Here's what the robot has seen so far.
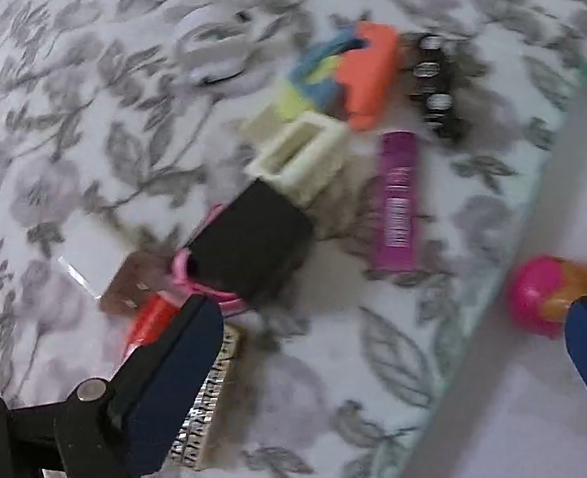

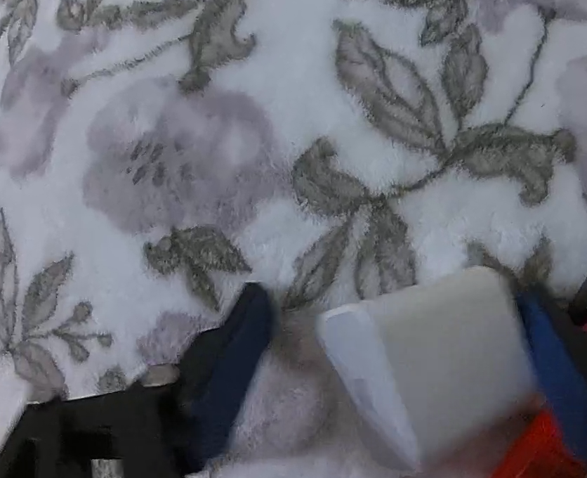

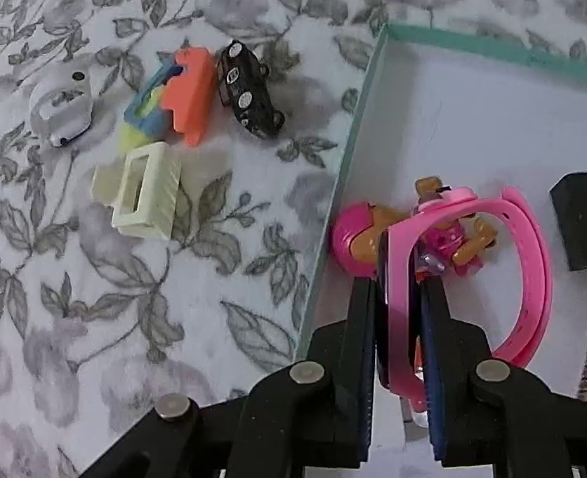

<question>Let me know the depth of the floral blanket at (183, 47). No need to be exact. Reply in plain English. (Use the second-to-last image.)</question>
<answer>Looking through the camera, the floral blanket at (183, 47) is about 15 centimetres away.</answer>
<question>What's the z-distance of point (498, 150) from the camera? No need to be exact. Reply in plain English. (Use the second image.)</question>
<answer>The estimated depth of point (498, 150) from the camera is 12 centimetres.</answer>
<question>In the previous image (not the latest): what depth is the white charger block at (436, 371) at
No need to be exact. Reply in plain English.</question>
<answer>The white charger block at (436, 371) is at a depth of 10 centimetres.</answer>
